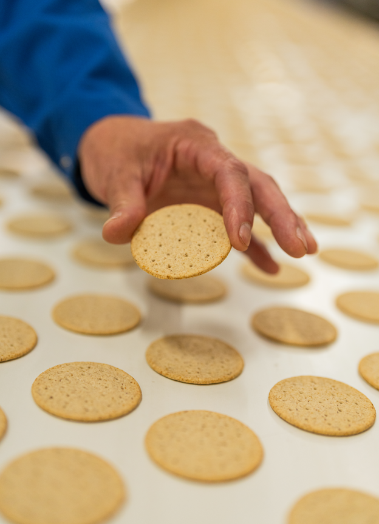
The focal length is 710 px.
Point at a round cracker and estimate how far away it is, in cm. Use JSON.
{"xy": [204, 446], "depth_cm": 37.2}
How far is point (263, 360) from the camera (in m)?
0.450
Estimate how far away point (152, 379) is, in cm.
41.9
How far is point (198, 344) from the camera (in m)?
0.454
